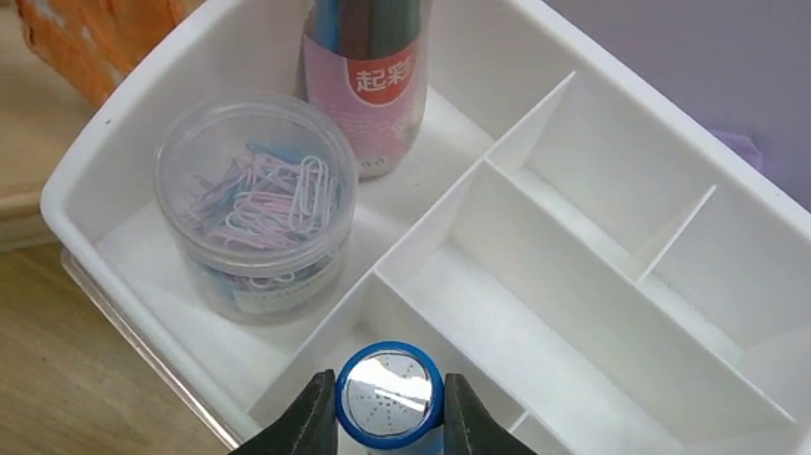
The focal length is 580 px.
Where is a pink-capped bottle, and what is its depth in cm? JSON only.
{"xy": [368, 21], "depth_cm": 16.2}
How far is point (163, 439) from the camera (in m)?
0.381
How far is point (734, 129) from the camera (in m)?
0.475
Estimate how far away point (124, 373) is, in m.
0.392
